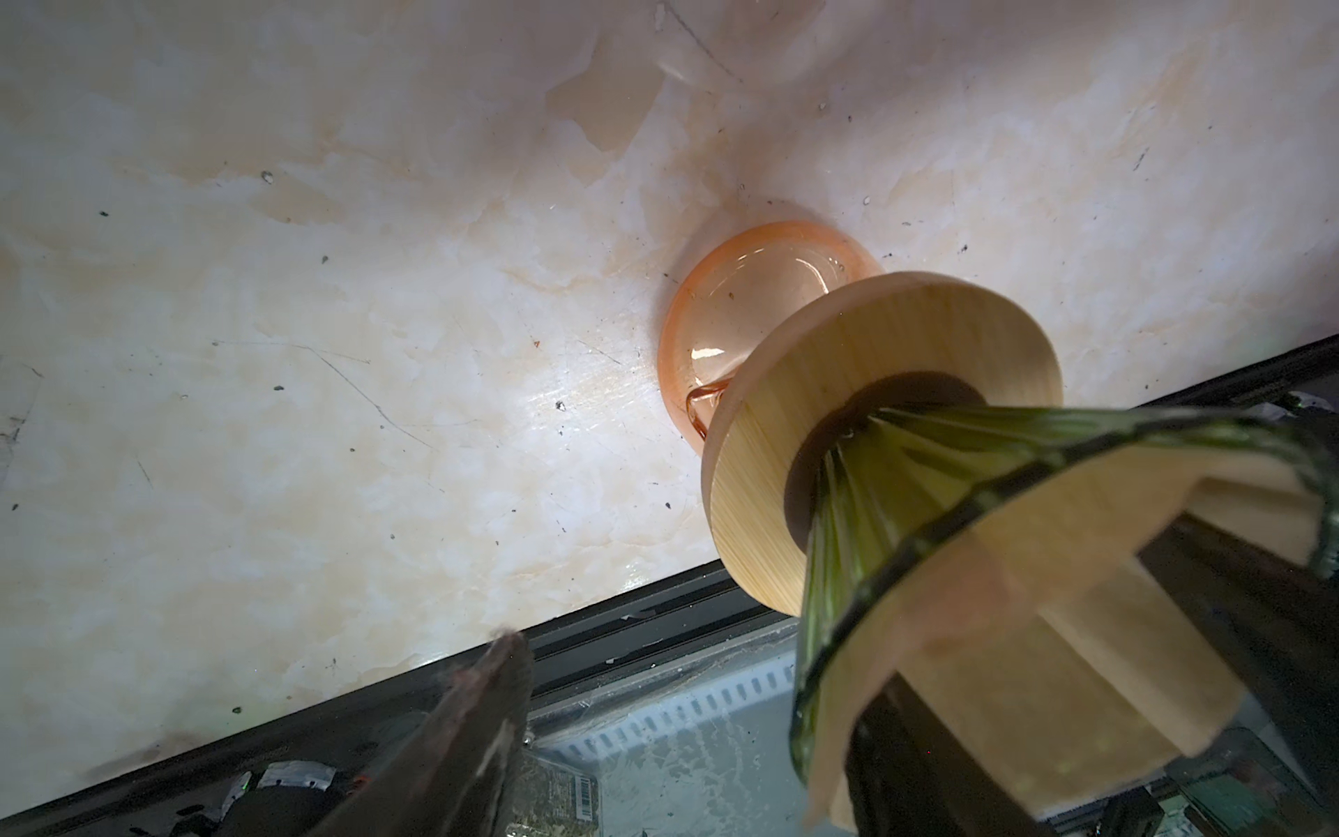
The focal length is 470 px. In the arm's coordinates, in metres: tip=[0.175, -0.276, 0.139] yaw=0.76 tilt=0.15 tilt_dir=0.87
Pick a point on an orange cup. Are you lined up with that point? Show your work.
Orange cup: pixel (747, 304)
Where the gripper would land: (628, 384)
Offset right in the picture ≈ 0.052 m
Offset up in the picture ≈ 0.033 m
Picture right, in the arm's axes = (cos(yaw), sin(yaw)) = (cos(0.76), sin(0.76)) = (0.725, 0.689)
Picture up, in the arm's axes = (-sin(yaw), cos(yaw)) = (-0.689, 0.725)
Move = offset right · picture right + offset up · picture up = 0.052 · (0.725, 0.689) + 0.033 · (-0.689, 0.725) = (0.015, 0.060) m
New position = tip + move = (0.175, -0.276) + (0.015, 0.060) = (0.190, -0.216) m
Length of the move = √(0.015² + 0.060²) = 0.062 m
Lined up (within 0.02 m)? 0.062 ≥ 0.02, so no
